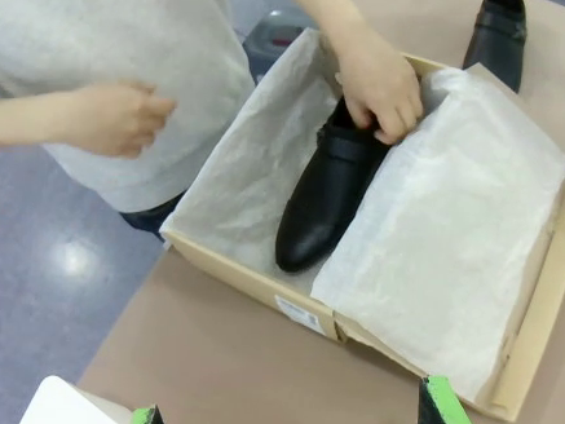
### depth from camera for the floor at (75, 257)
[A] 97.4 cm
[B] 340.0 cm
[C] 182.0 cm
C

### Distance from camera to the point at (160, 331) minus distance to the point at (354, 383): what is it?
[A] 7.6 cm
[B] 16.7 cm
A

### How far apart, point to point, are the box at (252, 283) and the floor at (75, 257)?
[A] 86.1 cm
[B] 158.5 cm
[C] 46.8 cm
B

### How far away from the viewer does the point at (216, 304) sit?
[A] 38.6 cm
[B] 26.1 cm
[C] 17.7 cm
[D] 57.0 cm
D

